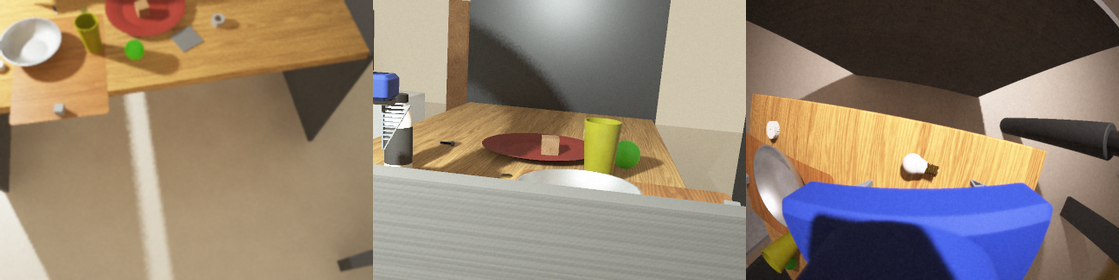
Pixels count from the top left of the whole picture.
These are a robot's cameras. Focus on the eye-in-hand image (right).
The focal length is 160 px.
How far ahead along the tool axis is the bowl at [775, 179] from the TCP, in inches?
Along where the gripper points, the separation between its tips and the bowl at [775, 179] is 3.6in.
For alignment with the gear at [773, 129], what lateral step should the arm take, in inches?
With respect to the gripper tips, the lateral displacement of the gear at [773, 129] is 11.6in to the left.
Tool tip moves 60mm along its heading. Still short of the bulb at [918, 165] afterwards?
Yes.
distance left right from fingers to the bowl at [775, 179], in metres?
The side-to-side move that centers the gripper on the bowl at [775, 179] is 0.332m to the left.
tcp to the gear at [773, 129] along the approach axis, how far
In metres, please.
Projected onto the approach axis, the distance from the fingertips to the gear at [773, 129] comes to 0.083m.
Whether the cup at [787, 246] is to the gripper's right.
No.
